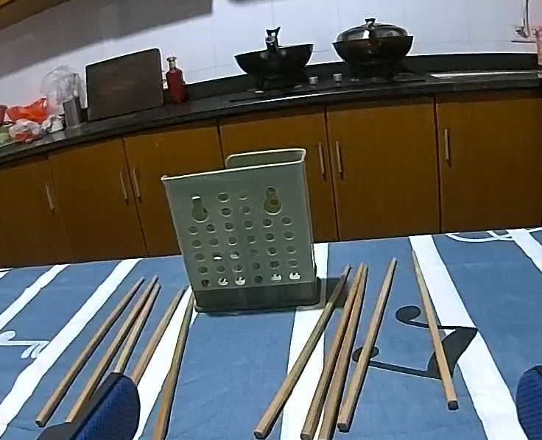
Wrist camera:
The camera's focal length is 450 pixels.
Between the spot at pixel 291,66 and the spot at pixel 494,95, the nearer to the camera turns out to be the spot at pixel 494,95.
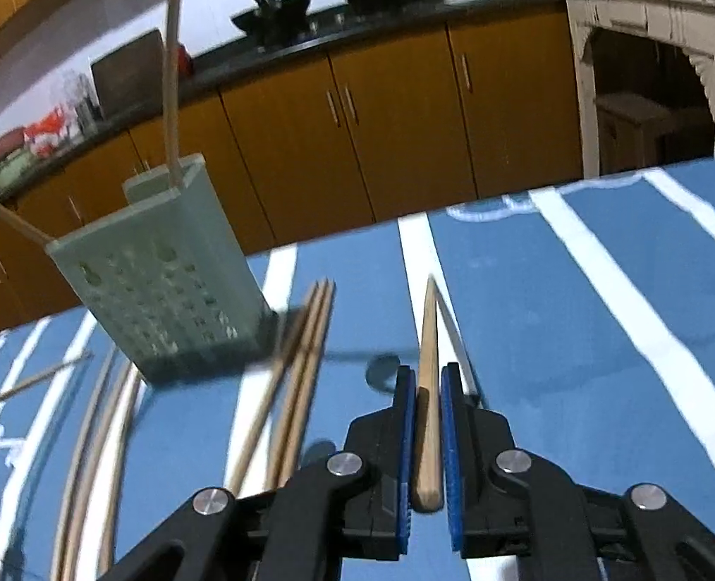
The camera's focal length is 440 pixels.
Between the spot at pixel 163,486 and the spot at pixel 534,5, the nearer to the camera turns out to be the spot at pixel 163,486.
